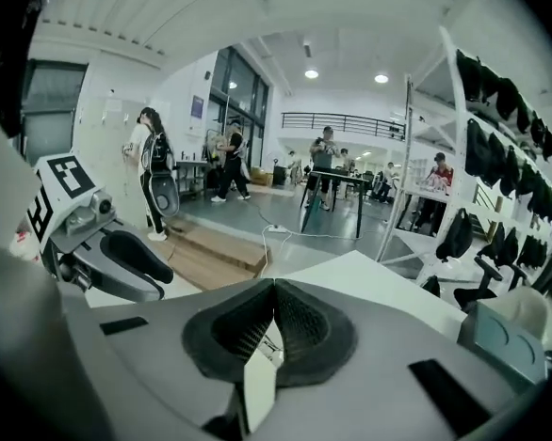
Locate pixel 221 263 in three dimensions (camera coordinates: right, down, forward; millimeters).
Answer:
(-541, 439, 1364)

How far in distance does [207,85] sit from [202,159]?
5.876 feet

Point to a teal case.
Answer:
(499, 341)

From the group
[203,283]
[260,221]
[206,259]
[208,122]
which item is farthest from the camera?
[208,122]

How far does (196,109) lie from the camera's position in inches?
91.58

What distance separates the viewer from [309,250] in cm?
142.2

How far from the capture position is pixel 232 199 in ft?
9.780

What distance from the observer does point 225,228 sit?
5.781ft

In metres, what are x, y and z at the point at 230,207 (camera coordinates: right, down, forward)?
(-0.830, -0.236, 2.519)

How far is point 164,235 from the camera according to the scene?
5.336 feet

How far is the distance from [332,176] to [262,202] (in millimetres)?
1714

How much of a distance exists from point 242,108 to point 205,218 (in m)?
4.313

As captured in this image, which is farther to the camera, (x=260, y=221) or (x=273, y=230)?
(x=260, y=221)

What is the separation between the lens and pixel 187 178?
2616mm

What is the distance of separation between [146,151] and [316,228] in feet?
7.606

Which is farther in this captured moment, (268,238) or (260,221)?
(260,221)

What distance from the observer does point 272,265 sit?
1530 millimetres

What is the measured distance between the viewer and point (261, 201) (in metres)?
3.050
